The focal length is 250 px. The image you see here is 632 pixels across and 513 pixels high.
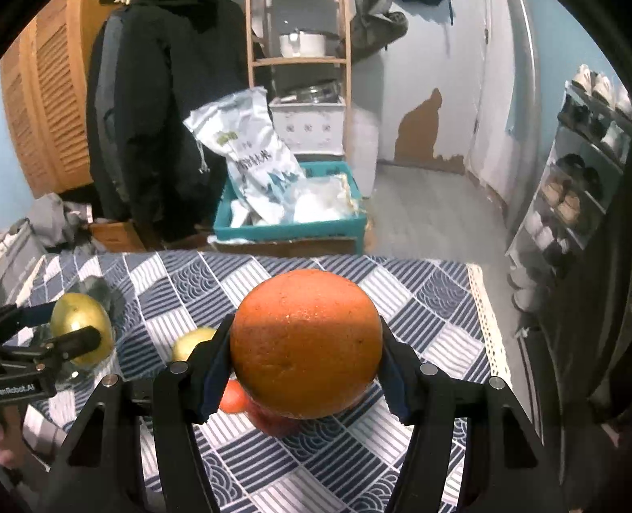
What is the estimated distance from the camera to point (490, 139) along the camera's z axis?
3.965 feet

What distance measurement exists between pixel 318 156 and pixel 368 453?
0.75m

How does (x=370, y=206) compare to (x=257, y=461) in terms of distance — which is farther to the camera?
(x=370, y=206)

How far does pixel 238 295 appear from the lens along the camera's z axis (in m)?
0.38

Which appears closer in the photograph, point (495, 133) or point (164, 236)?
point (164, 236)

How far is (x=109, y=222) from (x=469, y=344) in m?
1.24

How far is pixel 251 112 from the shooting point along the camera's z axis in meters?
0.54

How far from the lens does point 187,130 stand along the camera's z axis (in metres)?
0.52

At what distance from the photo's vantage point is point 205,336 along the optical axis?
272mm

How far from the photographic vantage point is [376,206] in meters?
1.22

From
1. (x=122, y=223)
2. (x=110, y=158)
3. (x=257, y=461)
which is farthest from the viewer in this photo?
(x=122, y=223)

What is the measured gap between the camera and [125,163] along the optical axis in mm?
465

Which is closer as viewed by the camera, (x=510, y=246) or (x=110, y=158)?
(x=110, y=158)

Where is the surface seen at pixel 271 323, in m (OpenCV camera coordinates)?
(-0.015, 0.023, 0.084)

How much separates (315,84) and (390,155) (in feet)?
3.19

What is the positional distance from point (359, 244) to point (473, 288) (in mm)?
295

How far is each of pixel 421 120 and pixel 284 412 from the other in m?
1.69

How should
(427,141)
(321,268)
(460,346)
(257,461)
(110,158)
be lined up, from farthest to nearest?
(427,141) > (110,158) > (321,268) > (460,346) > (257,461)

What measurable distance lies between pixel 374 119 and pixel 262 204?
2.269ft

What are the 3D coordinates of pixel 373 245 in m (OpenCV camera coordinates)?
(0.241, -0.045, 1.023)

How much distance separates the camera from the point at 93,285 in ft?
1.20

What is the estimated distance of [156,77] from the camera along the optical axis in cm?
39.4

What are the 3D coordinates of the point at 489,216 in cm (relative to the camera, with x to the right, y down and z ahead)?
(101.3, -23.0, 118.2)
